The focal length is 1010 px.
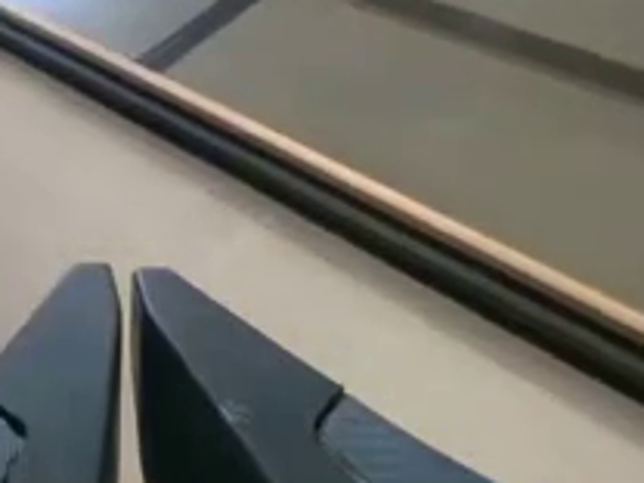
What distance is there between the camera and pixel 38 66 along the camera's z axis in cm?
63.9

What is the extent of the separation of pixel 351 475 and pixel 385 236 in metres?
0.444

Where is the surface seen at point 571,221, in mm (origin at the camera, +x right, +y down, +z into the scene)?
(388, -39, 1808)

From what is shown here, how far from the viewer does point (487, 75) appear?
2.074 metres

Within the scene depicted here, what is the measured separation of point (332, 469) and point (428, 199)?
179.3 cm

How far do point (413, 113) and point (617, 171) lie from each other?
36.5 centimetres

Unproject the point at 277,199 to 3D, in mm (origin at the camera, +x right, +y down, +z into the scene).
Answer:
(-25, -22, 546)

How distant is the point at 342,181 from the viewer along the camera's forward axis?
0.539 metres

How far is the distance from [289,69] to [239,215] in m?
1.630

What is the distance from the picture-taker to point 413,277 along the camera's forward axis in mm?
507

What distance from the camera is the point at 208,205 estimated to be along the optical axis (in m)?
0.547

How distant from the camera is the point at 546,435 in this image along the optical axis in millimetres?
448

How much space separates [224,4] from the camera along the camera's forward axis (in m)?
2.316

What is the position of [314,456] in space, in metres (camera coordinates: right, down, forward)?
(-0.001, 0.014, 0.069)

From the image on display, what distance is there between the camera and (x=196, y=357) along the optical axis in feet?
0.274

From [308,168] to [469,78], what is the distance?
1575 mm

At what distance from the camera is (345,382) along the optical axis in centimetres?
46.9

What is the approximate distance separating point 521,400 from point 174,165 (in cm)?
22.1
